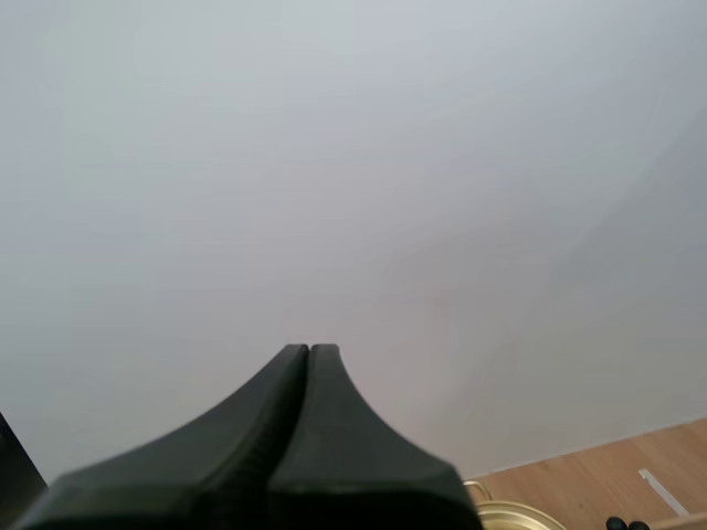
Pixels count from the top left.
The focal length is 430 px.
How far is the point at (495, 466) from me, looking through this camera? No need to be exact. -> About 63 cm from the camera.
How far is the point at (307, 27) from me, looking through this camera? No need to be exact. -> About 44 cm from the camera.
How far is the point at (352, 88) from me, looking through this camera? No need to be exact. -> About 46 cm from the camera.
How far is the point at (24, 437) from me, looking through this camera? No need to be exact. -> About 56 cm from the camera.
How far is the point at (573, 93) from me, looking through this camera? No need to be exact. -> About 49 cm from the camera.
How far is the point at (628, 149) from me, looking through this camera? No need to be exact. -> About 51 cm from the camera.
